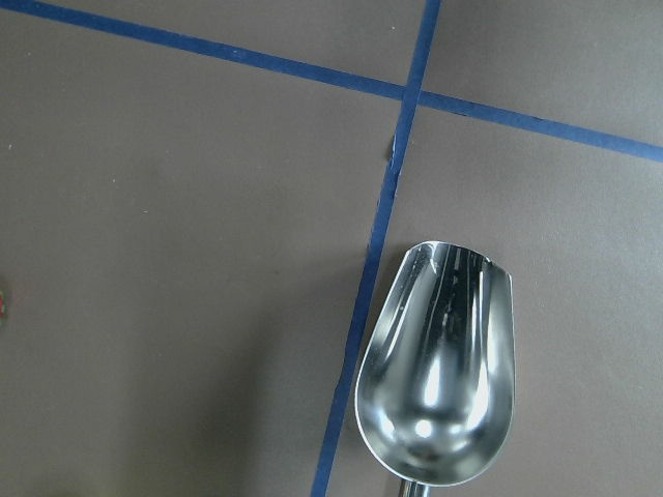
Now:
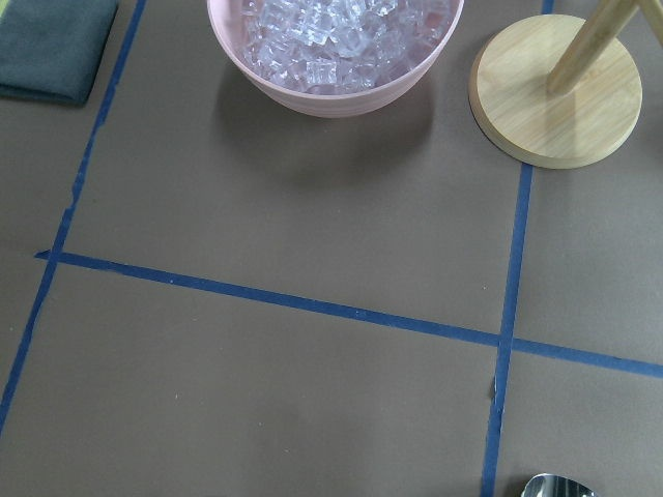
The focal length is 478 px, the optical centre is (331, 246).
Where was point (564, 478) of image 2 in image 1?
[456, 247]
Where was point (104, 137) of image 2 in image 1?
out of view
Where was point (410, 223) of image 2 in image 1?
out of view
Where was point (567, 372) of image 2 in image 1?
[478, 132]
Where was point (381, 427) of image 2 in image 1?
[258, 187]
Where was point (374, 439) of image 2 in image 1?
[249, 201]
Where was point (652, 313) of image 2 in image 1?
[585, 68]
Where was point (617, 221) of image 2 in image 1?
out of view
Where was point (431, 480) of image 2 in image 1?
[312, 247]
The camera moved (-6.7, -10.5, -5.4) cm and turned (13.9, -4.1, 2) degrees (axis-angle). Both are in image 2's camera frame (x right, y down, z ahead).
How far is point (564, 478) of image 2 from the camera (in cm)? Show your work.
Same point in image 1: (456, 247)
Lens distortion: small
With the camera's turn undone = (456, 247) rotated by (-13.9, 4.1, -2) degrees = (500, 361)
Disparity in y = 361 - 478 = -117 px
Pixels from centre = 361 - 246 = 115 px
Depth = (focal length * move down - pixels from centre * move ahead) / disparity = (478 * (-10.5) - 115 * (-5.4)) / (-117) = (-5019 - (-621)) / (-117) = -4398 / (-117) = 37.6 cm
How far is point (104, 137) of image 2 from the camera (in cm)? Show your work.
Same point in image 1: out of view, so can't triangulate
Depth: about 45.6 cm
